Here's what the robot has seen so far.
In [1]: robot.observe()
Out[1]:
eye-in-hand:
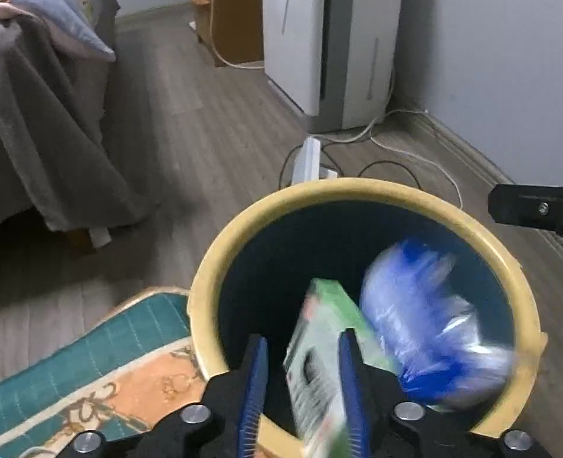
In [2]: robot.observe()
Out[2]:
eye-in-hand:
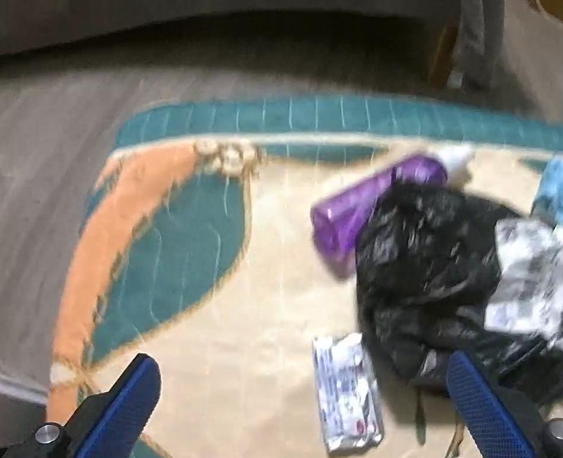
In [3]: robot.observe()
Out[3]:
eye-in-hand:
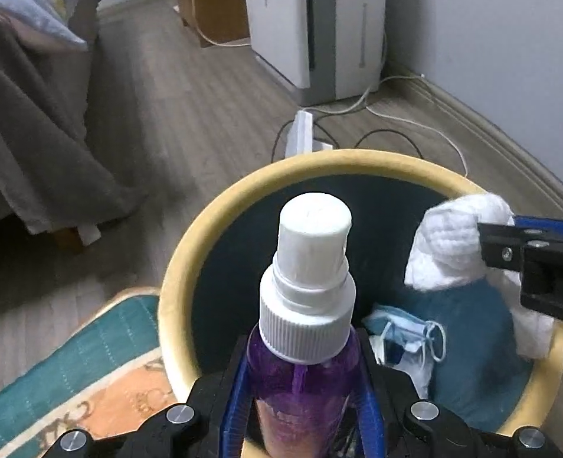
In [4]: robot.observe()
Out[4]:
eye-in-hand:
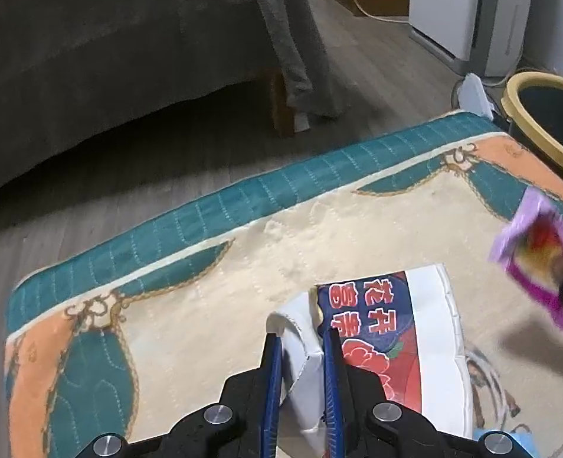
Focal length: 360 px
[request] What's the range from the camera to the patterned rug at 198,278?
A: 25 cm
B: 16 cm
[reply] A
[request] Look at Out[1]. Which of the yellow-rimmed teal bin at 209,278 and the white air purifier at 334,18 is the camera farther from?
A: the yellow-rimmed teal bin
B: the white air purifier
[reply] B
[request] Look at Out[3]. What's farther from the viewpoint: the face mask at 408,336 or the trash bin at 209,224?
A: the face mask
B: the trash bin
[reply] A
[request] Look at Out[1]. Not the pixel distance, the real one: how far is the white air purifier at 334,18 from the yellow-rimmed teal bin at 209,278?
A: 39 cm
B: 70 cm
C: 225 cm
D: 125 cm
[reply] B
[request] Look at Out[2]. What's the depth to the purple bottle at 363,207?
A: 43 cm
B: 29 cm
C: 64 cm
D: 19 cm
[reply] D
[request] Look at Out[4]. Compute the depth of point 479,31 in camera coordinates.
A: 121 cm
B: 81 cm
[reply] B
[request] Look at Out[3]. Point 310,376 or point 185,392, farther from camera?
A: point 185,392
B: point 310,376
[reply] A
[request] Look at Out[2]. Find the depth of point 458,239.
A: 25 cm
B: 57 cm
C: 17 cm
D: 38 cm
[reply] C
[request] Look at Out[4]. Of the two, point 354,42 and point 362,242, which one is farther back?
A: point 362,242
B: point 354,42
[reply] B
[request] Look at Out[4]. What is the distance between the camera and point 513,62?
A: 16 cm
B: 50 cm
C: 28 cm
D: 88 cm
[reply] D
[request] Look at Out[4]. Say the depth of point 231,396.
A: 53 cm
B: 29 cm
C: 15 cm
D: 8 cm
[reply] D
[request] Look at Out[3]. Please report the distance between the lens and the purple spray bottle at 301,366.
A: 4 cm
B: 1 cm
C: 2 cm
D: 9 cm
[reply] D
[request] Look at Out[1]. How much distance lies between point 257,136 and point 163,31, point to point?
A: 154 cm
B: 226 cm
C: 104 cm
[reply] A
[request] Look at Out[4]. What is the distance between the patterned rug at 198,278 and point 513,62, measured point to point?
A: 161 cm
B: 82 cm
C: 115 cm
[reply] C
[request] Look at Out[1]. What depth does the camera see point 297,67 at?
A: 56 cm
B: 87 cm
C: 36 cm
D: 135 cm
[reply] B
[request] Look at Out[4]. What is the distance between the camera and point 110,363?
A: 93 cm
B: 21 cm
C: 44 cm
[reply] B
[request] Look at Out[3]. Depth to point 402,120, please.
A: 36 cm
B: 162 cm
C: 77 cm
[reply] C
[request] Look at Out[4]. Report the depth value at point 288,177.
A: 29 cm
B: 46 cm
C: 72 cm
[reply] A
